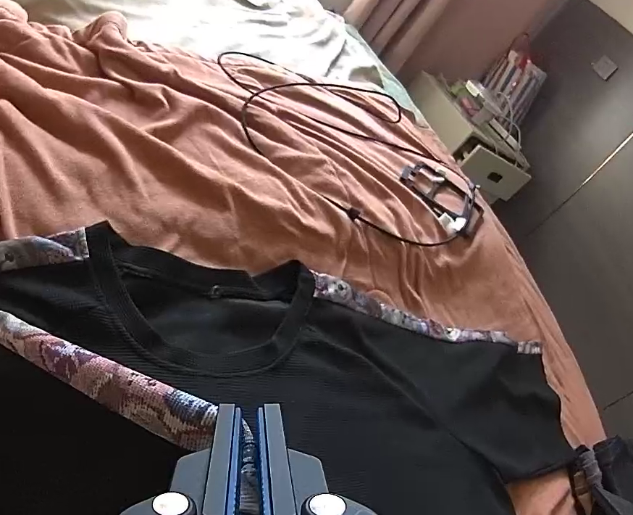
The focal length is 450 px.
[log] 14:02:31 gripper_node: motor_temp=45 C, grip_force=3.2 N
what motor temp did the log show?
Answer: 45 c
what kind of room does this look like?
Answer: it looks like a bedroom, with a bed filling most of the view.
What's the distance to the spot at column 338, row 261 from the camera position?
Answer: It's roughly 46.5 centimetres from the lens.
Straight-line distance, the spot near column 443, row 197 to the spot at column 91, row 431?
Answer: Roughly 55.8 centimetres.
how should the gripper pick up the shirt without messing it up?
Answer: pinch it gently by a shoulder seam and lift slowly so the fabric doesn't stretch or bunch up.
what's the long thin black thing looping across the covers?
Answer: a cable
